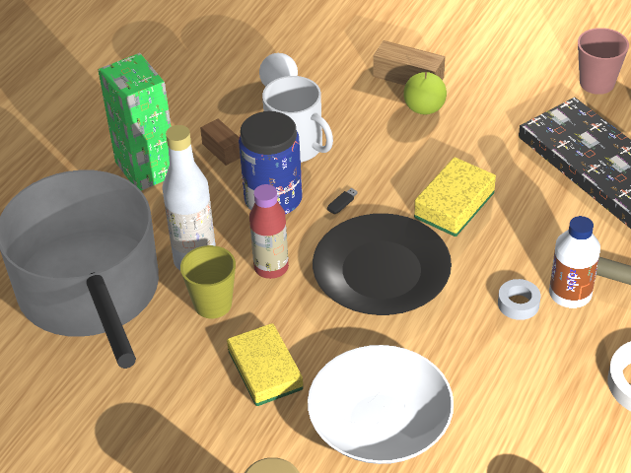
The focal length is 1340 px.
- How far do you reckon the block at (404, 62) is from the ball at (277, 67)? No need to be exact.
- 0.2m
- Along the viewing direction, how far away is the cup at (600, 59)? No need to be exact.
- 2.0m
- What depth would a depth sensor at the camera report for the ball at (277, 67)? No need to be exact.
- 2.0m
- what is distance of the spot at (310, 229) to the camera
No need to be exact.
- 1.9m
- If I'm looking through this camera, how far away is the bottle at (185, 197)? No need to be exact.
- 1.7m
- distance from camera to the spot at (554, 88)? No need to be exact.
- 2.1m
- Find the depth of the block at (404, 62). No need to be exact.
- 2.1m
